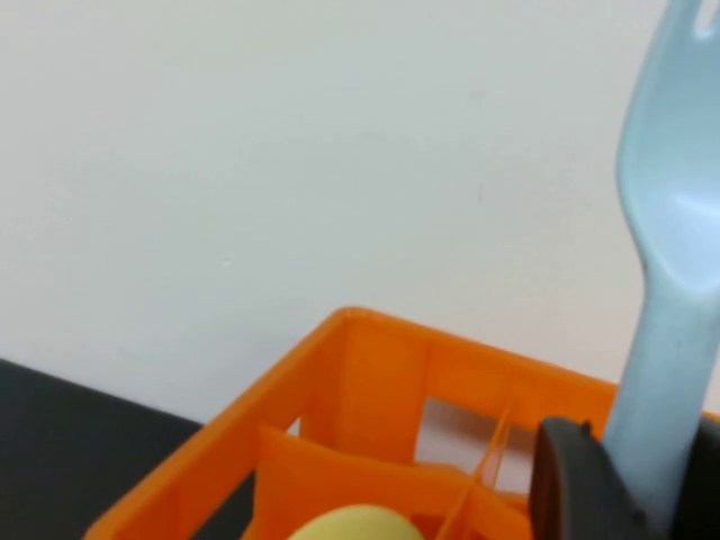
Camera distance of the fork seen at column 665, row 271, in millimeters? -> 124
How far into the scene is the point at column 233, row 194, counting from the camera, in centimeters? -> 32
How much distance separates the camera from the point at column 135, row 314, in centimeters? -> 36
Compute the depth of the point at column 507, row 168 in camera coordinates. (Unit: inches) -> 11
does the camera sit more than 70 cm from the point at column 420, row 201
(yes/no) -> No
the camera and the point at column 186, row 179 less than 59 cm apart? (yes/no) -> Yes
